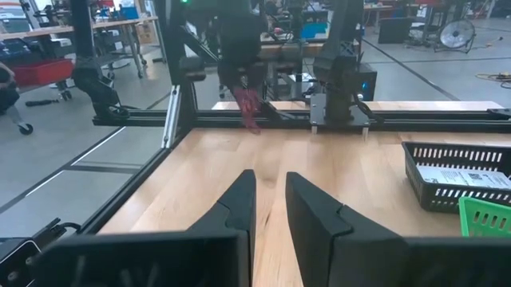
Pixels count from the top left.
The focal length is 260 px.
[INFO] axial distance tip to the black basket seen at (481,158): 9.8 inches
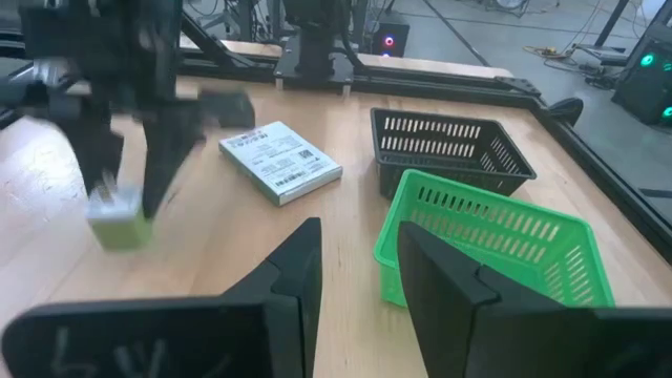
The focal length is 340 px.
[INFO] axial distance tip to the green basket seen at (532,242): 6.4 inches
